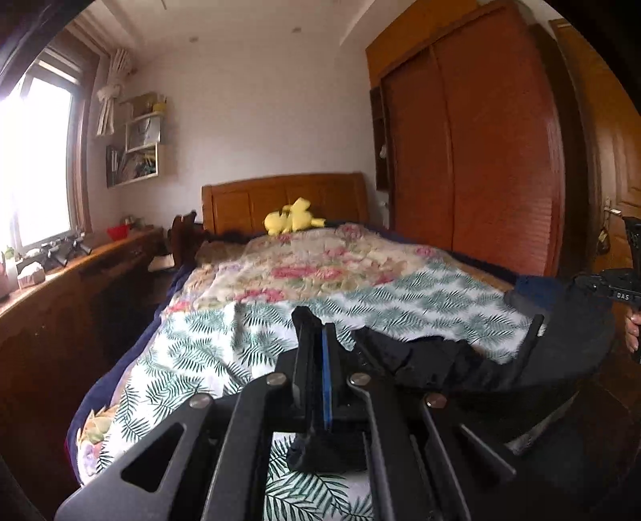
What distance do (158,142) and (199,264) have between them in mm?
1185

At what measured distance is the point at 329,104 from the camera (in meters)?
2.01

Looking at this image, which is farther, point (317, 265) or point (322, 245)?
point (322, 245)

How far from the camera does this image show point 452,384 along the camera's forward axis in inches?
16.09

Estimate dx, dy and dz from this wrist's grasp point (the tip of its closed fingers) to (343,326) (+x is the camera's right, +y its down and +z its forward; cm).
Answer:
(7.6, 14.8, 60.3)

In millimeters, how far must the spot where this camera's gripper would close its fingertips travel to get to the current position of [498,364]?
533

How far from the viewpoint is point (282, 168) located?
2.09 meters

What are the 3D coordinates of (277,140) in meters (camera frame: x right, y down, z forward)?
(-0.366, -1.135, 2.008)

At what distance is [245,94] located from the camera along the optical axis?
179.4 centimetres

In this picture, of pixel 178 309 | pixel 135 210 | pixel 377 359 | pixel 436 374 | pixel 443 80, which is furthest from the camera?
pixel 135 210

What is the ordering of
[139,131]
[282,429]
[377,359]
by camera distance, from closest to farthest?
[282,429], [377,359], [139,131]

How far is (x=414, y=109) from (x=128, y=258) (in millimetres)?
2271

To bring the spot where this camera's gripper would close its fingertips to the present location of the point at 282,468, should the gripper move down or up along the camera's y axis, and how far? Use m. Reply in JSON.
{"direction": "down", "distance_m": 0.274}

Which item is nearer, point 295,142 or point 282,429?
point 282,429

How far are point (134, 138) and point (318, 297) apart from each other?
2.07 m

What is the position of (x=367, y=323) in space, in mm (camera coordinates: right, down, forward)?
(152, 176, 735)

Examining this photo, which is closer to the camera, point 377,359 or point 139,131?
point 377,359

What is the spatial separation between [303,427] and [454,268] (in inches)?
42.51

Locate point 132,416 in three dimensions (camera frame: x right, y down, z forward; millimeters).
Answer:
(-394, 318, 334)

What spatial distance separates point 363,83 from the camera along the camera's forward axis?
2005mm

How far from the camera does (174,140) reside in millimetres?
1739

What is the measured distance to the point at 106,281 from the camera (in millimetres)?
1011

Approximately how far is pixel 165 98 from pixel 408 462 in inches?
103.92

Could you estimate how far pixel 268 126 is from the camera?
1.94m

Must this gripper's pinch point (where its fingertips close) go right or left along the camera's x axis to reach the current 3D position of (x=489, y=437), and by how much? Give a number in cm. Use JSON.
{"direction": "right", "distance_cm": 5.0}

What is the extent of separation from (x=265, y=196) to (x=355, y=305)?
1515 millimetres

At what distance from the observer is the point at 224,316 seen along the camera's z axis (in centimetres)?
80.4
